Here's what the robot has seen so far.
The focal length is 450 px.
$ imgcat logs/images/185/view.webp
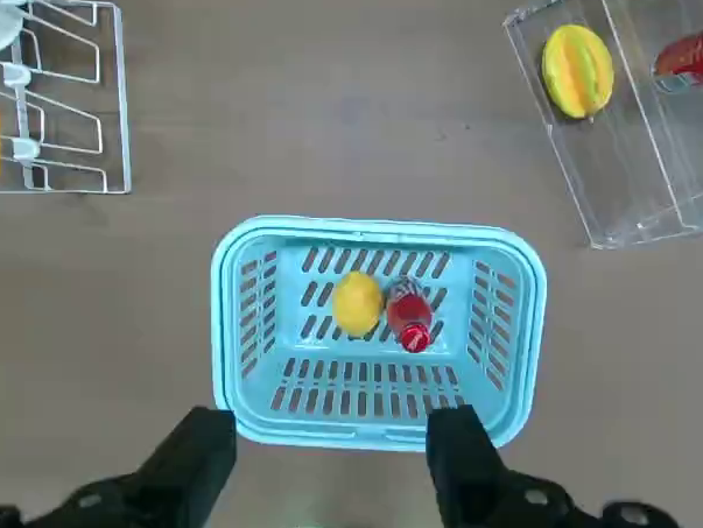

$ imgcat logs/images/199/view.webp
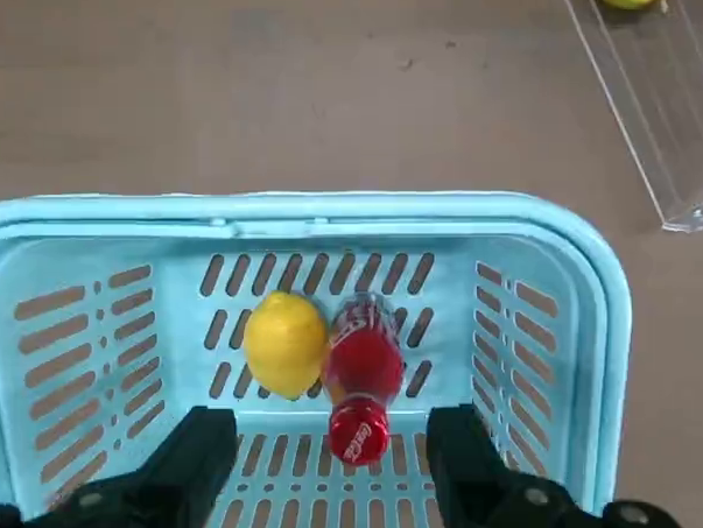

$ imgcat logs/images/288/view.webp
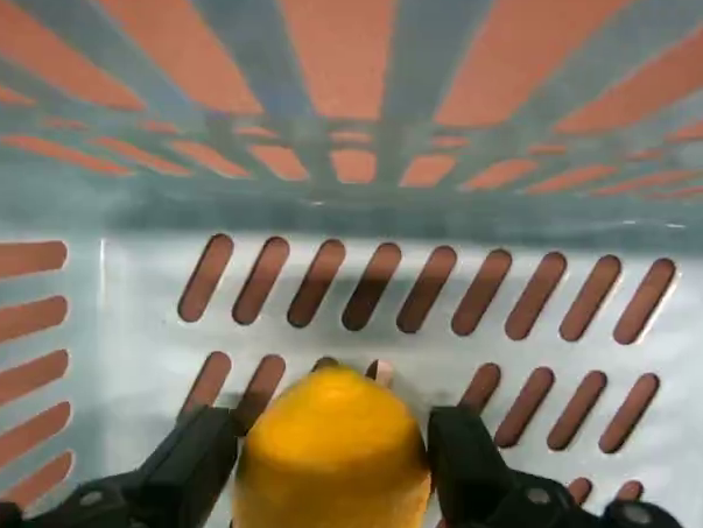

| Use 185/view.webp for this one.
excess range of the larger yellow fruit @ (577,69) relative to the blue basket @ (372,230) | 7.3 cm |
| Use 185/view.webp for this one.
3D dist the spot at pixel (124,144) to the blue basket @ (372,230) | 37.7 cm |
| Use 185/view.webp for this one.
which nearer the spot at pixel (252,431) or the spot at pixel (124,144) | The spot at pixel (252,431) |
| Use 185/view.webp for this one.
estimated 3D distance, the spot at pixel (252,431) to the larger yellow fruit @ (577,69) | 52.7 cm |
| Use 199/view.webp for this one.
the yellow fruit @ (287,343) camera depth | 33.1 cm |
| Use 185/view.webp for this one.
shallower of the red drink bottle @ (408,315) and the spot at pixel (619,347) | The red drink bottle @ (408,315) |
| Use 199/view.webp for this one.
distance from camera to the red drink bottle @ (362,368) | 24.7 cm |
